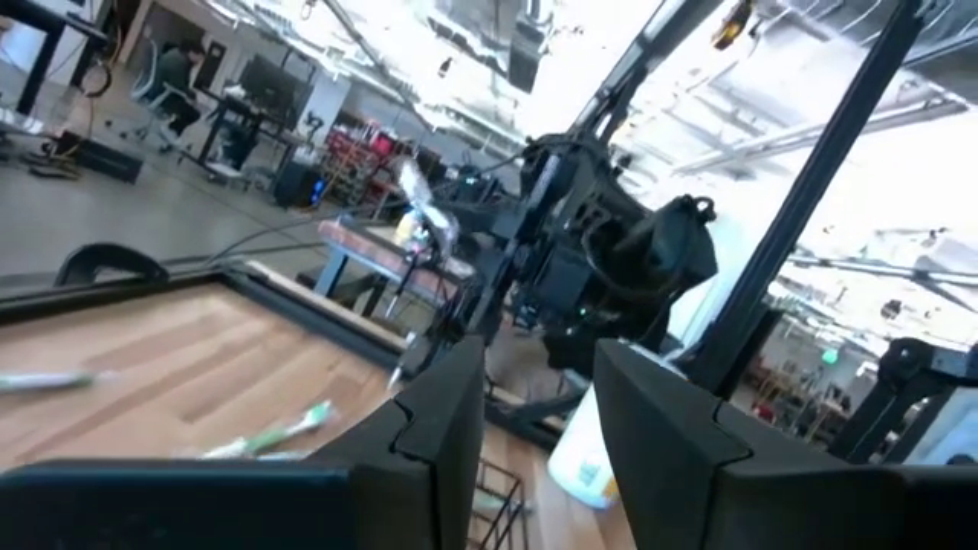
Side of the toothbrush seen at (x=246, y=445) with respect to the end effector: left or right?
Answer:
Left, that's it.
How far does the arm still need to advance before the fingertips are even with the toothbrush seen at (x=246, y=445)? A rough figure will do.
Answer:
I'd say 26 centimeters.
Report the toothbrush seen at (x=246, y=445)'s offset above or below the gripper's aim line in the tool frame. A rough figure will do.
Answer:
Move 23 centimeters down.
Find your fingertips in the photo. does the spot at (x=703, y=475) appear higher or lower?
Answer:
The spot at (x=703, y=475) is lower in the photo.
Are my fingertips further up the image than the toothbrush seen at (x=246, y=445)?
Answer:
Yes.
